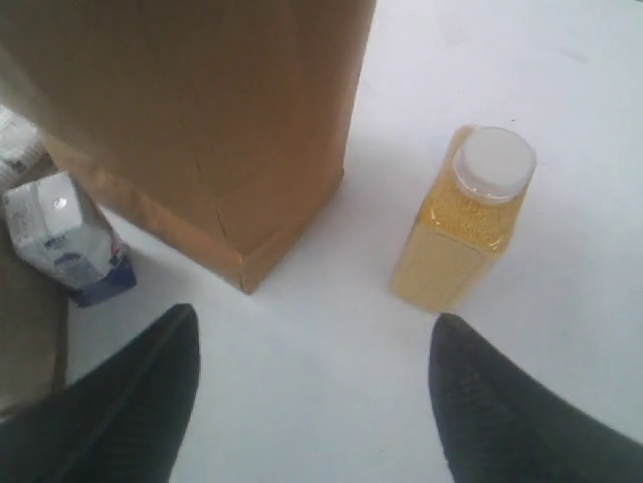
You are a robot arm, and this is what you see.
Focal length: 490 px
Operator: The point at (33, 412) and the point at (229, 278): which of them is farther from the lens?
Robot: The point at (229, 278).
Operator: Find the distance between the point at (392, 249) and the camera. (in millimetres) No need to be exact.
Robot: About 420 mm.
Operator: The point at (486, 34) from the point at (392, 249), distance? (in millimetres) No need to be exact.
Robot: About 286 mm.
